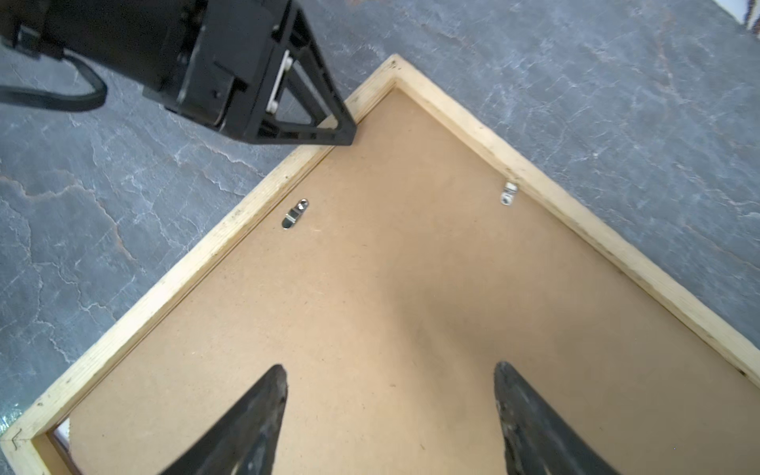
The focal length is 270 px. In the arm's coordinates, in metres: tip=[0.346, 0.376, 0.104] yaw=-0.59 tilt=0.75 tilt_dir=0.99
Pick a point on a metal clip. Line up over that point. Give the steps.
Metal clip: pixel (291, 216)
Where the gripper would land: (387, 348)
Error right in the picture ≈ -0.070 m
Error up in the picture ≈ 0.084 m
Picture right, in the arm's axes = (cos(yaw), sin(yaw)) = (cos(-0.59), sin(-0.59)) = (0.831, -0.556)
Picture up, in the arm's axes = (-sin(yaw), cos(yaw)) = (0.556, 0.831)
Move = error right × picture right + error up × picture up = -0.070 × (0.831, -0.556) + 0.084 × (0.556, 0.831) = (-0.011, 0.109) m
New position = tip + move = (0.346, 0.376) + (-0.011, 0.109) = (0.335, 0.485) m
Distance to move = √((-0.011)² + 0.109²) = 0.110 m
Already lined up (within 0.02 m)? 0.110 ≥ 0.02, so no
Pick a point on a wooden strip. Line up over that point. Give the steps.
Wooden strip: pixel (489, 145)
Where the gripper would land: (387, 348)
Error right in the picture ≈ 0.077 m
Error up in the picture ≈ 0.132 m
Picture right, in the arm's axes = (cos(yaw), sin(yaw)) = (cos(-0.59), sin(-0.59)) = (0.831, -0.556)
Picture up, in the arm's axes = (-sin(yaw), cos(yaw)) = (0.556, 0.831)
Move = error right × picture right + error up × picture up = 0.077 × (0.831, -0.556) + 0.132 × (0.556, 0.831) = (0.137, 0.067) m
New position = tip + move = (0.346, 0.376) + (0.137, 0.067) = (0.483, 0.443) m
Distance to move = √(0.137² + 0.067²) = 0.153 m
Already lined up (within 0.02 m)? 0.153 ≥ 0.02, so no
